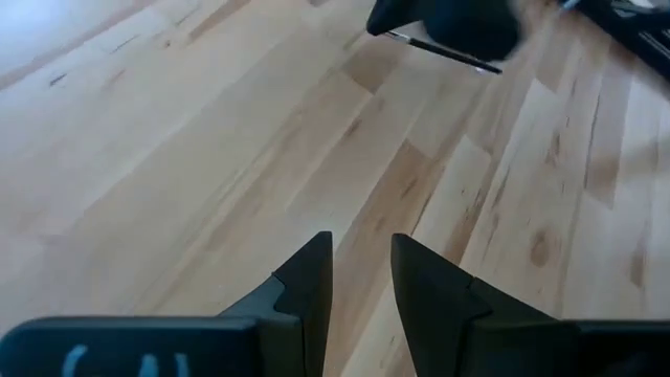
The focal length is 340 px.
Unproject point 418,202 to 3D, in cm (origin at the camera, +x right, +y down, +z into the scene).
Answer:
(6.4, 0.9, 27.1)

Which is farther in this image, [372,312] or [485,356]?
[372,312]

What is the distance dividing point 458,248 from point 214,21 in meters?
0.266

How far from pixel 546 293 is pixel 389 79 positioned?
0.228m

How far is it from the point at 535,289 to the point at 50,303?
0.328m

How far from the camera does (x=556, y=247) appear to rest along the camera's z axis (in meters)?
0.301

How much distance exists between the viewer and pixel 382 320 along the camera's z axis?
0.226m

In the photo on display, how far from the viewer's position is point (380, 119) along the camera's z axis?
0.290m

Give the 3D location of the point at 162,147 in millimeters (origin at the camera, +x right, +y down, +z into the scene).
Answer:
(-115, -29, 221)

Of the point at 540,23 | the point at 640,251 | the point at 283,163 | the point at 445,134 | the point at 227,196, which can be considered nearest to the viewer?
the point at 227,196

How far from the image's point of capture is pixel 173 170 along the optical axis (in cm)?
21.8

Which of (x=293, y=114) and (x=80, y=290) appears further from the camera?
(x=293, y=114)

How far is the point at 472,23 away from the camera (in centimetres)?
19.6

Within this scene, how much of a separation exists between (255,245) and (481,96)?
10.60 inches

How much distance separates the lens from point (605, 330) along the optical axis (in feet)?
0.115

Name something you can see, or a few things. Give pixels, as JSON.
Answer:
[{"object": "brush", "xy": [445, 52]}]

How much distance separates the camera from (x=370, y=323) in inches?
8.78

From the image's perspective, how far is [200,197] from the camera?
0.217m
